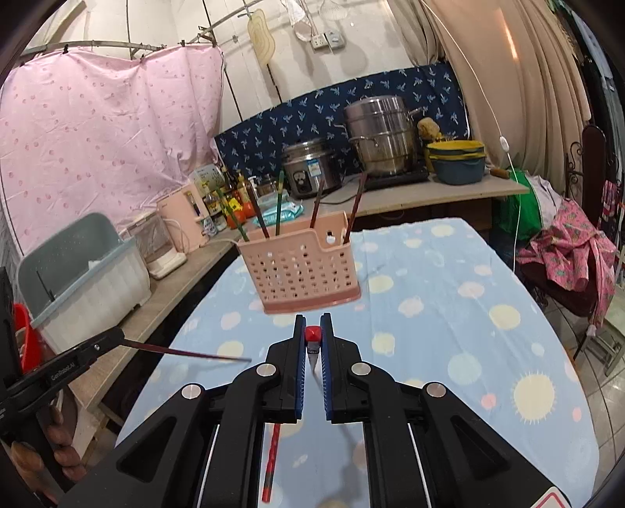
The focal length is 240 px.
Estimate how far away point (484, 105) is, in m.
0.756
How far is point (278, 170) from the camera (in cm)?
139.5
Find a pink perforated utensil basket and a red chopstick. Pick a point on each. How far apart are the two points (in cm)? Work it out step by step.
Pink perforated utensil basket: at (302, 269), depth ≈ 40.1 cm
Red chopstick: at (272, 462), depth ≈ 19.8 cm
Offset in the image plane ≈ 21.4 cm
Depth offset = 40.1 − 19.8 = 20.3 cm
Total distance = √(offset in the image plane² + depth offset²) = √(21.4² + 20.3²) = 29.5 cm
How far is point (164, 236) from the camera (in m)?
0.846
